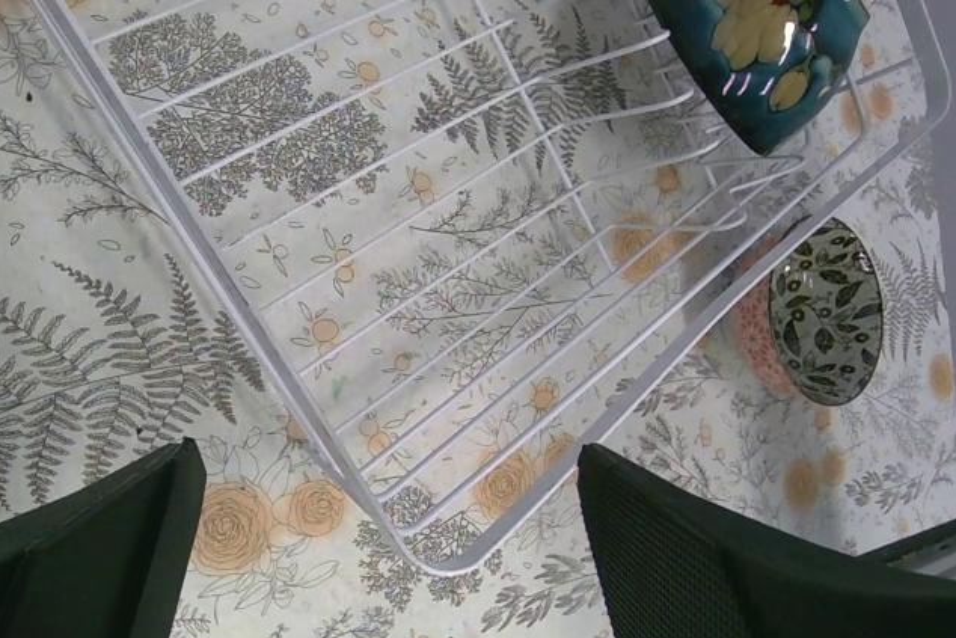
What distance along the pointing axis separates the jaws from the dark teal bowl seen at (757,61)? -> 22.2 cm.
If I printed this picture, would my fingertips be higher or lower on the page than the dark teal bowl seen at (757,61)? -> Lower.
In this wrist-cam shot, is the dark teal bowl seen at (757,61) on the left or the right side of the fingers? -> Right.
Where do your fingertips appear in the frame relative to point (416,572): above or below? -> Above.
